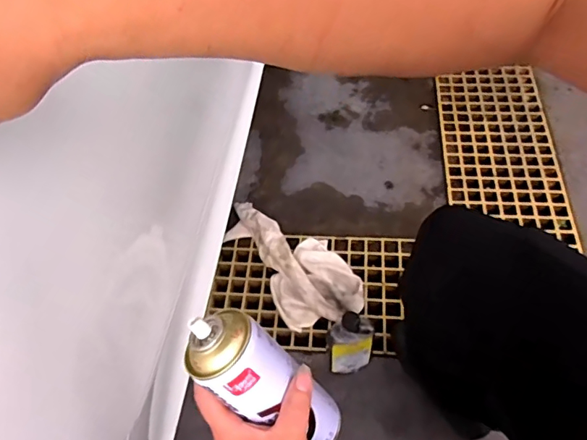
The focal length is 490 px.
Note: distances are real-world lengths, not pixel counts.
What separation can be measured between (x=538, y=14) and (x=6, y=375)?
597 millimetres

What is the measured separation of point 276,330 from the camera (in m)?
1.028

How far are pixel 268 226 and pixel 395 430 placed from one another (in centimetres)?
50.1

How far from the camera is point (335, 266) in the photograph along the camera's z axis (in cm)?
107.5

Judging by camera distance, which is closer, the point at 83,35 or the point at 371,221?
the point at 83,35

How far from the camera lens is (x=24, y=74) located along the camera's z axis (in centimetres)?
19.8

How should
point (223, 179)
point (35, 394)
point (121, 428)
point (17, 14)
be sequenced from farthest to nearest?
point (223, 179)
point (121, 428)
point (35, 394)
point (17, 14)

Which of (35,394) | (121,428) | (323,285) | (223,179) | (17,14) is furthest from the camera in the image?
(323,285)

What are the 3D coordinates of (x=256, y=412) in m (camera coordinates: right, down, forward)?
(-0.030, 0.157, 0.397)

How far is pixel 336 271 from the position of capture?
41.92 inches

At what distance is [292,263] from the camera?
3.481 ft

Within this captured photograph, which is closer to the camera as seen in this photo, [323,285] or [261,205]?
[323,285]

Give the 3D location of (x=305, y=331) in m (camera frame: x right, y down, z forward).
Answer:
(0.024, 0.233, 1.020)

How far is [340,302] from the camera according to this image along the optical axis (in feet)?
3.366

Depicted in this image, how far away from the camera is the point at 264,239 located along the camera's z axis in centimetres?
111.9

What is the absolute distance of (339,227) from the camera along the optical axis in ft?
3.836

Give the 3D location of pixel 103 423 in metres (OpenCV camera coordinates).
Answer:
(-0.229, 0.247, 0.591)

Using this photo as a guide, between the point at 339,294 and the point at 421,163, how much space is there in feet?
1.463

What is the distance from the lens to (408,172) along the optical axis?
1262 mm

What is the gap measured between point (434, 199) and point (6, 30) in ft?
3.590

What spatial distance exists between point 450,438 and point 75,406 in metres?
0.644

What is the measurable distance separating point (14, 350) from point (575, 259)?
62.3 centimetres

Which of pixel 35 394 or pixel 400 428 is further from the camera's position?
pixel 400 428
